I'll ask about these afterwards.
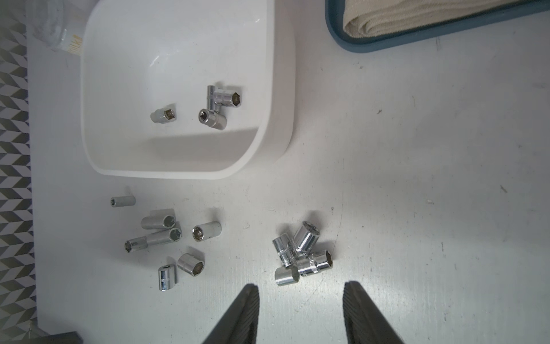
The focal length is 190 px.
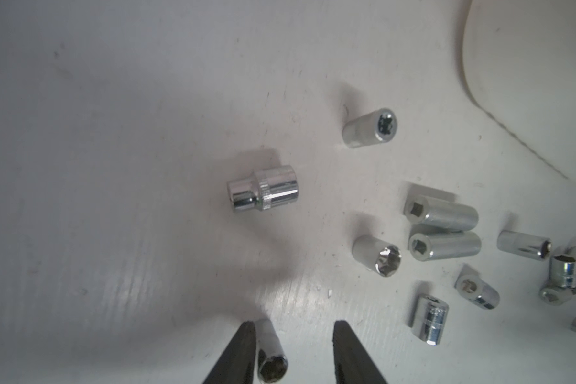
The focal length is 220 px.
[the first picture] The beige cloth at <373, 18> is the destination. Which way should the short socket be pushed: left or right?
Right.
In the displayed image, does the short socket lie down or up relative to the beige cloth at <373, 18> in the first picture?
Down.
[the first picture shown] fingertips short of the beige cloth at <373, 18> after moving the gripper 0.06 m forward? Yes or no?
Yes.
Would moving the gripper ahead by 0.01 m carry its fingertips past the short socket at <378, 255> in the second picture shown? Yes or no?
No.
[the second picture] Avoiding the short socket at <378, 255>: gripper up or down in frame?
Down.
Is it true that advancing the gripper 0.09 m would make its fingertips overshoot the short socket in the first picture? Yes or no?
Yes.
